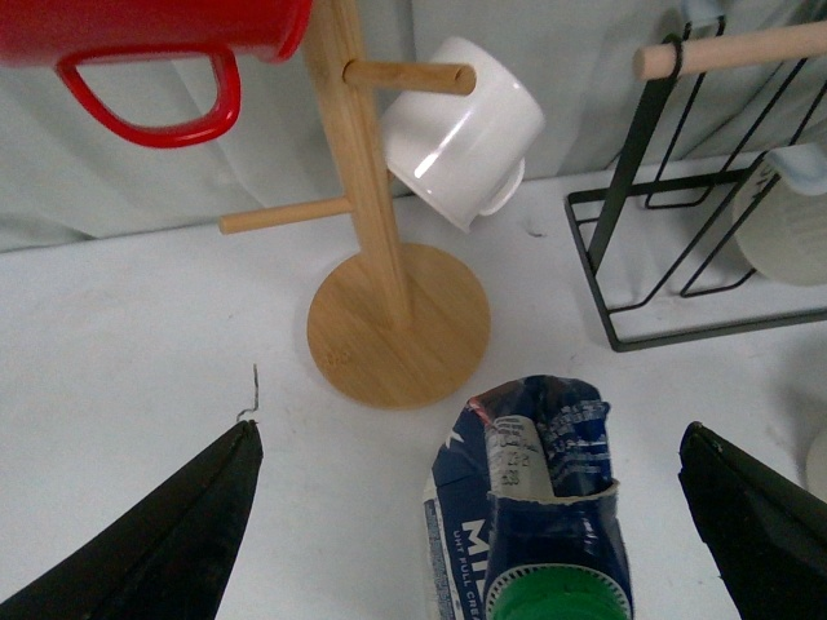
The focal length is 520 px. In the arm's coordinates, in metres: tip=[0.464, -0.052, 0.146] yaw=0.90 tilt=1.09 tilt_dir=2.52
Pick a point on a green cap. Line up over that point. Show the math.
Green cap: at (549, 593)
Going straight down, the gripper lands at: (454, 529)
Offset right in the image ≈ 0.017 m
Offset up in the image ≈ -0.028 m
Image right, in the arm's axes = (cos(yaw), sin(yaw)) = (cos(0.90), sin(0.90)) = (0.622, 0.783)
Image up, in the arm's axes = (-sin(yaw), cos(yaw)) = (-0.783, 0.622)
Move = offset right × image right + offset up × image up = 0.017 × (0.622, 0.783) + (-0.028) × (-0.783, 0.622) = (0.032, -0.004) m
Goal = tip + move = (0.464, -0.052) + (0.032, -0.004) = (0.496, -0.056) m
Distance to move = √(0.032² + (-0.004)²) = 0.032 m
Lined up before the move (within 0.02 m)? 0.032 ≥ 0.02, so no
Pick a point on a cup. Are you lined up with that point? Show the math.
Cup: at (455, 147)
Going straight down, the gripper lands at: (454, 529)
Offset right in the image ≈ 0.004 m
Offset up in the image ≈ 0.151 m
Image right, in the arm's axes = (cos(yaw), sin(yaw)) = (cos(0.90), sin(0.90)) = (0.622, 0.783)
Image up, in the arm's axes = (-sin(yaw), cos(yaw)) = (-0.783, 0.622)
Move = offset right × image right + offset up × image up = 0.004 × (0.622, 0.783) + 0.151 × (-0.783, 0.622) = (-0.116, 0.097) m
Goal = tip + move = (0.464, -0.052) + (-0.116, 0.097) = (0.348, 0.045) m
Distance to move = √((-0.116)² + 0.097²) = 0.151 m
Lined up (within 0.02 m)? 0.151 ≥ 0.02, so no
